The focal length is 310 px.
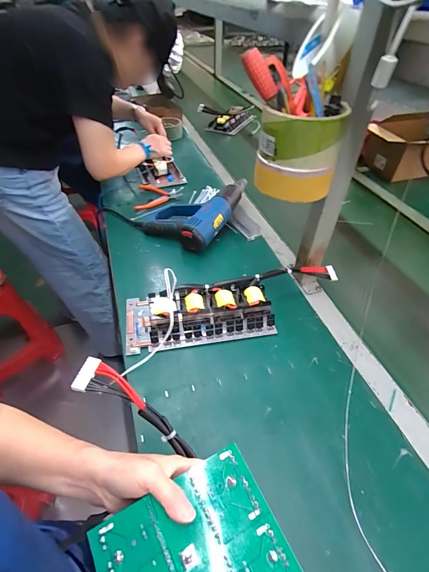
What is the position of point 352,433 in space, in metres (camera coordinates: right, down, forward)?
(0.215, 0.229, 0.486)

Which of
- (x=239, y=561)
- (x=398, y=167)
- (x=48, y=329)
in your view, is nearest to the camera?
(x=239, y=561)

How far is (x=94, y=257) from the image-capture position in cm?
106.1

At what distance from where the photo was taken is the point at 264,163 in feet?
1.573

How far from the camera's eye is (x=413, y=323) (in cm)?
64.4

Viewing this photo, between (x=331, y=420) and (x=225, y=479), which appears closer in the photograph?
(x=225, y=479)

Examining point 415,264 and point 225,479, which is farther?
point 415,264

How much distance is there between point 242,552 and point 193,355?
0.341m

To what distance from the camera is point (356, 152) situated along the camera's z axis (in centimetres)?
48.6

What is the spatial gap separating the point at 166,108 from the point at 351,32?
1.122 m

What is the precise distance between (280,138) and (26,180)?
2.299 ft

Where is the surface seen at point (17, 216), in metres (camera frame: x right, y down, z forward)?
(-0.548, -0.193, 0.868)

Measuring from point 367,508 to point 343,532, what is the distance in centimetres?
4.7

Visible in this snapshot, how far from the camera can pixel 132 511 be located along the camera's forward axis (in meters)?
0.263

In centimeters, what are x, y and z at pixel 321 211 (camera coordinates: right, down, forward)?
(19.8, -13.8, 57.6)

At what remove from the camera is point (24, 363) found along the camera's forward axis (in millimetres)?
1296

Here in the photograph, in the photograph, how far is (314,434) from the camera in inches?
18.91

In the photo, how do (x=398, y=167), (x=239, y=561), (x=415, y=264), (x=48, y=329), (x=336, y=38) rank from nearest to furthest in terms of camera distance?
1. (x=239, y=561)
2. (x=336, y=38)
3. (x=415, y=264)
4. (x=398, y=167)
5. (x=48, y=329)

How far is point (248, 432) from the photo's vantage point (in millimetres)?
486

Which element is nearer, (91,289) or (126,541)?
(126,541)

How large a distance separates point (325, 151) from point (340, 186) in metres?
0.101

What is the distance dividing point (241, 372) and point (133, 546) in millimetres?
328

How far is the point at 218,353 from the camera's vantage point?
1.900 ft
